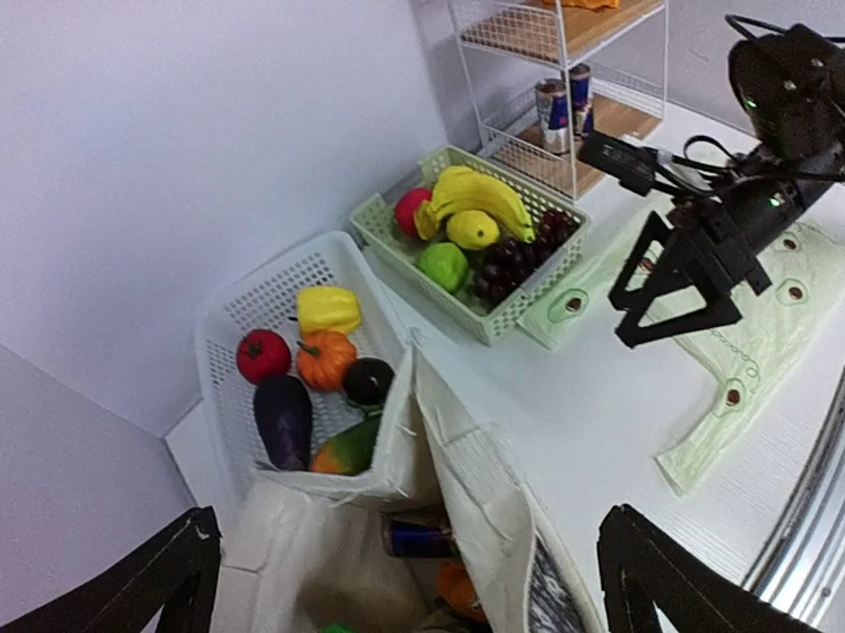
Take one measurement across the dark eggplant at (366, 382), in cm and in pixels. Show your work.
Actual size ≈ 5.7 cm
Endpoints: (360, 403), (375, 358)
Apparent size = √((375 − 360)² + (403 − 358)²) = 47 px
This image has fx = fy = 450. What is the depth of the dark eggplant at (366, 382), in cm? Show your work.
Distance from the camera = focal length × actual size / apparent size = 450 × 5.7 / 47 = 54.6 cm
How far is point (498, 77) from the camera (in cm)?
76.0
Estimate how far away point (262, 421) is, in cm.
52.1
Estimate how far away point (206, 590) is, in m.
0.083
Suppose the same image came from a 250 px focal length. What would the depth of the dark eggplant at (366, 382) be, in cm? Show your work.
Distance from the camera = focal length × actual size / apparent size = 250 × 5.7 / 47 = 30.3 cm
